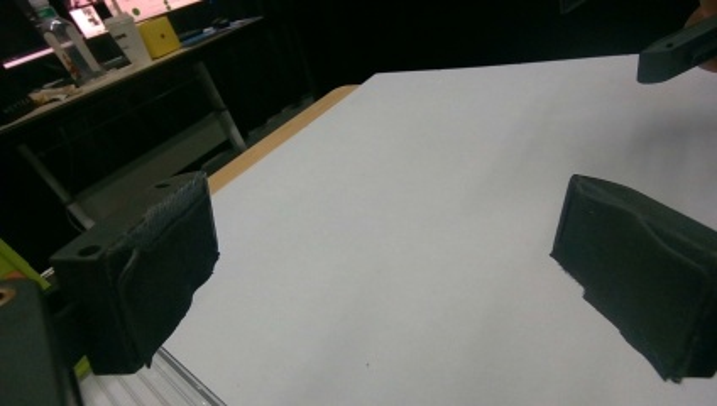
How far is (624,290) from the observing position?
0.240 feet

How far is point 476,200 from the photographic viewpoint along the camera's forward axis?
314mm

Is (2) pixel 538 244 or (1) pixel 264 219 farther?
(1) pixel 264 219

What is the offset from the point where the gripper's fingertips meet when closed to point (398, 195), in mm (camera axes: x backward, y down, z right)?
(-240, -10, 28)

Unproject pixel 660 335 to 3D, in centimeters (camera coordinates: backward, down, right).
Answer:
(-6.6, 2.4, 5.5)

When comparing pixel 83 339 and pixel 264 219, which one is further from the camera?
pixel 264 219

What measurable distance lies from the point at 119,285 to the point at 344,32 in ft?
4.90

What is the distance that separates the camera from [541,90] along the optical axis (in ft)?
1.46

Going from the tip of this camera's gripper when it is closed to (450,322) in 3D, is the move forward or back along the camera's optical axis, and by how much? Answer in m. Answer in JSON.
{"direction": "forward", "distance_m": 0.114}

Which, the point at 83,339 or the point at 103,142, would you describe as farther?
the point at 103,142

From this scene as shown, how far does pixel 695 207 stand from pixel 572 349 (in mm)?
147

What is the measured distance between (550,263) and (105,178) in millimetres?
1764

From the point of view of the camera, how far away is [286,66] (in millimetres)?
2586

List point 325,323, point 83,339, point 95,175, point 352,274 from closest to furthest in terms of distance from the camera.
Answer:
point 83,339 → point 325,323 → point 352,274 → point 95,175

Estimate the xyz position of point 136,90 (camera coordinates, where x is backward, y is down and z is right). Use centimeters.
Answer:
(-104.1, -32.3, -63.5)

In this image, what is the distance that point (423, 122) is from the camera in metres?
0.46

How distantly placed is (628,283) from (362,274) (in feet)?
0.71

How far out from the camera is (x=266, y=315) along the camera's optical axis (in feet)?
0.89

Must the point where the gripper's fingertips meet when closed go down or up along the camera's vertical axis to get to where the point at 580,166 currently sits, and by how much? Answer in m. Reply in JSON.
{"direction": "up", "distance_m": 0.033}

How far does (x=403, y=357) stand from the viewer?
0.21 metres

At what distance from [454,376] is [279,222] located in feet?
0.74

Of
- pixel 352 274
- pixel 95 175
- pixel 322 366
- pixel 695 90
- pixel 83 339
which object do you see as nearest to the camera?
pixel 83 339

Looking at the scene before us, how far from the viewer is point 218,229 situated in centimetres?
38.8

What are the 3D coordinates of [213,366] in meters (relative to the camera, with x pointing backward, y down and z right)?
(-0.246, 0.110, -0.097)

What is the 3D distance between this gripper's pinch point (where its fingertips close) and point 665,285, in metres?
0.07

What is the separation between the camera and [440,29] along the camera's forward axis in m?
1.10
